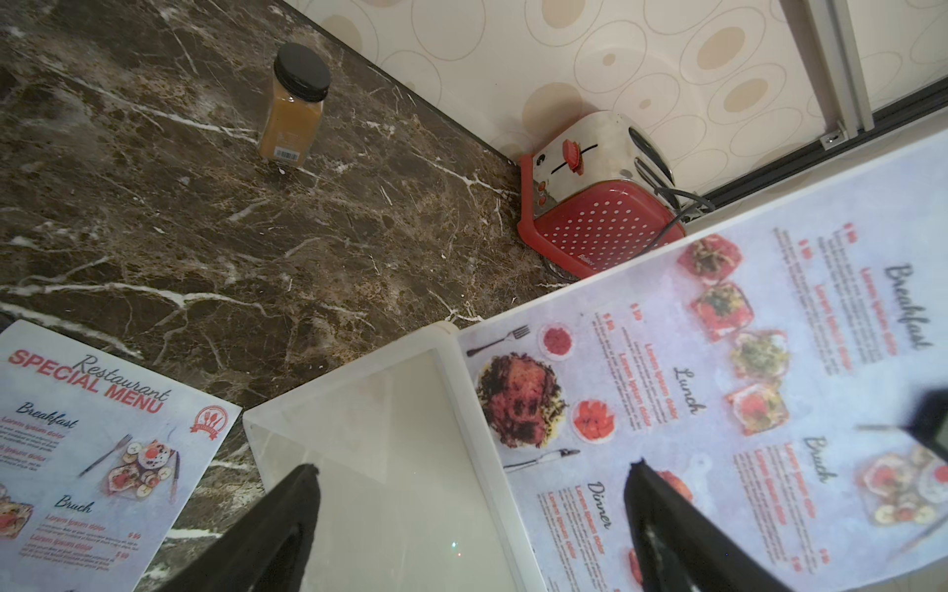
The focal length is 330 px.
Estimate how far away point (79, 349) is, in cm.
22.4
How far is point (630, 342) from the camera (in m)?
0.142
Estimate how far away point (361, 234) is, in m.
0.387
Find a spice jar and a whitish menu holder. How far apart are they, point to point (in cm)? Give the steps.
Spice jar: at (301, 72), depth ≈ 27.5 cm
Whitish menu holder: at (419, 519), depth ≈ 18.1 cm
Offset in the image plane ≈ 30.8 cm
Depth offset = 27.5 - 18.1 = 9.4 cm
Distance = √(offset in the image plane² + depth offset²) = √(30.8² + 9.4²) = 32.2 cm
